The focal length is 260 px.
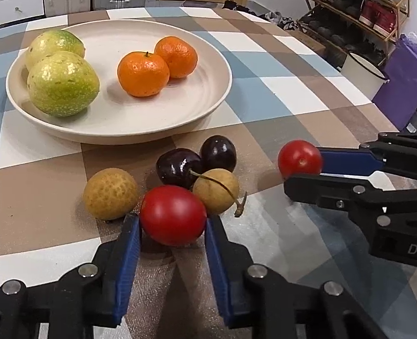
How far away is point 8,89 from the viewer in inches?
6.46

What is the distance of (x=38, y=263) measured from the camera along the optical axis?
12.5 cm

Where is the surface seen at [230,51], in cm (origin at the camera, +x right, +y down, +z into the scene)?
(3.6, -17.6, 35.9)

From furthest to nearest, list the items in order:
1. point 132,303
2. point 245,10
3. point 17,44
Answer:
point 245,10, point 17,44, point 132,303

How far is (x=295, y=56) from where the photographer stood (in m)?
0.420

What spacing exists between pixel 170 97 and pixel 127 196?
13.3 centimetres

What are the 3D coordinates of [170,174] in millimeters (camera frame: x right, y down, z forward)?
(-24, 3, 165)

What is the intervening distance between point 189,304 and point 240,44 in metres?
0.387

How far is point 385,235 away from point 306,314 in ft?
0.224

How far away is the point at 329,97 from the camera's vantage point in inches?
13.76

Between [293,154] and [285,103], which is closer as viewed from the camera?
[293,154]

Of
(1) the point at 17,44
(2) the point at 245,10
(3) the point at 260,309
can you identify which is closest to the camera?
(3) the point at 260,309

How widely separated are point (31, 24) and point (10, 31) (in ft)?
0.142

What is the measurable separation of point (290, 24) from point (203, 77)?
2109 mm

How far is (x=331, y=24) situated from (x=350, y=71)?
2.227 feet

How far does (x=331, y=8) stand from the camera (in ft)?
4.736

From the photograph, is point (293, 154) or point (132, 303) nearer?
point (132, 303)

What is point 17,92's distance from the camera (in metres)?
0.183

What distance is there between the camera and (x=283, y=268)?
16.4 cm

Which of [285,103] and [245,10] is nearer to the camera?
[285,103]

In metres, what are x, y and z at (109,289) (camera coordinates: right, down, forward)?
(-0.029, 0.038, 0.070)

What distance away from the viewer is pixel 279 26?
1907 mm

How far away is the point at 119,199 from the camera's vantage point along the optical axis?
144 mm
